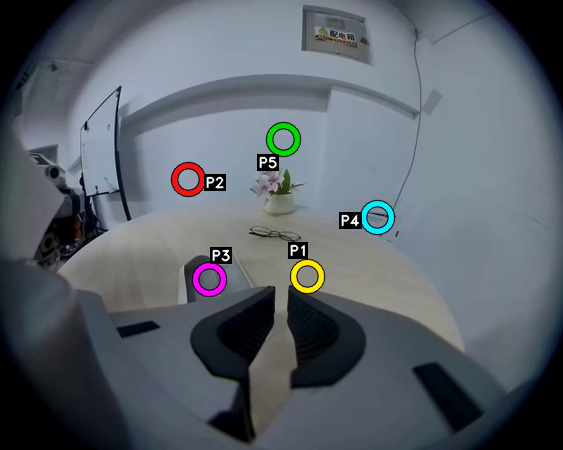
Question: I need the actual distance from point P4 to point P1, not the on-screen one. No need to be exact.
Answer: 94 cm or so.

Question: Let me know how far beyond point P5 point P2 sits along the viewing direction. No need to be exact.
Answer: Just about 13 cm.

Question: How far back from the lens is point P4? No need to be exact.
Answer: Close to 87 cm.

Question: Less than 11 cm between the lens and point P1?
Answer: No

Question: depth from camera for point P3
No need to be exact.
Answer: Its depth is about 20 cm.

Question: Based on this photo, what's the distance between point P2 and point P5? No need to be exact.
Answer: I'd say 83 cm.

